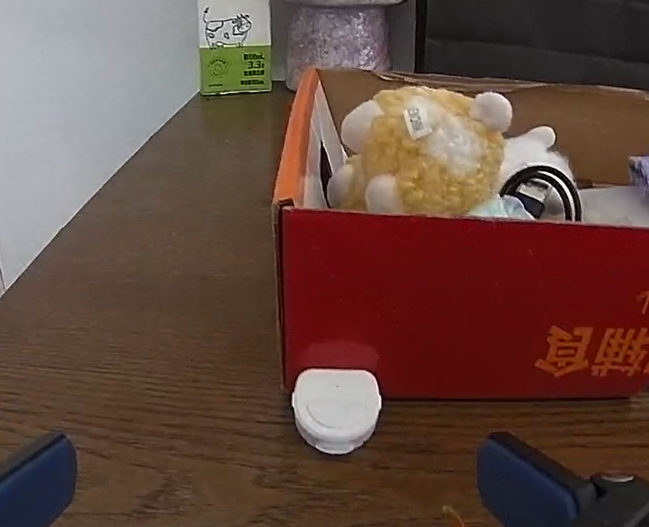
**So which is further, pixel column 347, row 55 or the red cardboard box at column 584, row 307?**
pixel column 347, row 55

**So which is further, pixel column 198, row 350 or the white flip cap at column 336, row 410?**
pixel column 198, row 350

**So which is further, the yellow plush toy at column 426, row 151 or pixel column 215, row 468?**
yellow plush toy at column 426, row 151

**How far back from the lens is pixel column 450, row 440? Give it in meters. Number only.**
0.205

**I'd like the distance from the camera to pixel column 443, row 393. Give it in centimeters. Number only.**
21.8

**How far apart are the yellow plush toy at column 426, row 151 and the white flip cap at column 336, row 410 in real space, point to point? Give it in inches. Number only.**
3.7

